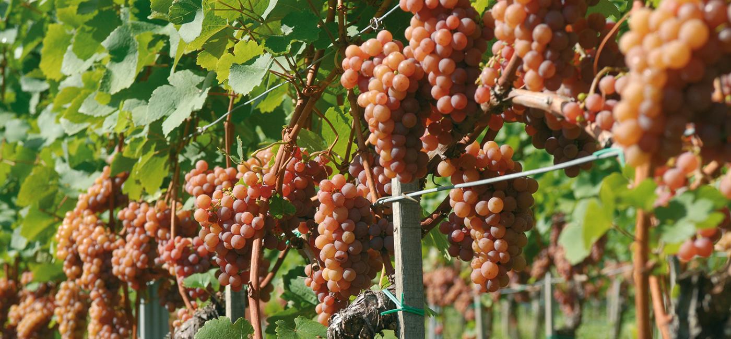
Depth-wise, the green grape leaf @ (120,60) exceeds the grape bunch @ (389,104) by 0.68 metres.
Between the spot at (306,97) and the green plastic tie @ (401,305), the lens is nearest to the green plastic tie @ (401,305).
distance from the spot at (306,97) to the grape bunch @ (389,104) is roughly 0.32 metres
The camera sees the spot at (638,155) at a depth of 0.96 metres.
In terms of distance to the camera, between the spot at (561,44) and the spot at (221,30) the larger belongs to the spot at (221,30).
